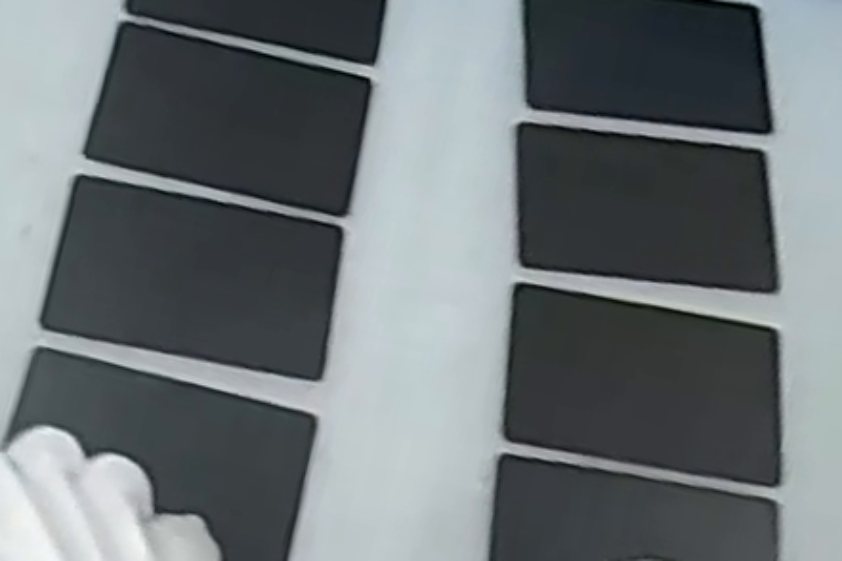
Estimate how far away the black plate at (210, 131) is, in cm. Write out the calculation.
Endpoints: (100, 91), (361, 151)
Real size: about 8.6 cm
Size in pixels = sqrt((361 - 100)^2 + (151 - 91)^2) = 268 px
Focal length: about 1320 px
Depth = focal length * real size / size in pixels = 1320 * 8.6 / 268 = 42.4 cm
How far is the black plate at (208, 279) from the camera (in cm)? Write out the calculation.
Endpoints: (56, 248), (335, 302)
Real size: about 8.5 cm
Size in pixels = sqrt((335 - 56)^2 + (302 - 248)^2) = 284 px
Depth = focal length * real size / size in pixels = 1320 * 8.5 / 284 = 39.5 cm
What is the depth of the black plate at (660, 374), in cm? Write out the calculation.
Endpoints: (506, 363), (780, 412)
Real size: about 8.6 cm
Size in pixels = sqrt((780 - 506)^2 + (412 - 363)^2) = 278 px
Depth = focal length * real size / size in pixels = 1320 * 8.6 / 278 = 40.8 cm
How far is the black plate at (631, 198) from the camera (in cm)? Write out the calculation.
Endpoints: (516, 195), (773, 223)
Real size: about 8.5 cm
Size in pixels = sqrt((773 - 516)^2 + (223 - 195)^2) = 259 px
Depth = focal length * real size / size in pixels = 1320 * 8.5 / 259 = 43.3 cm
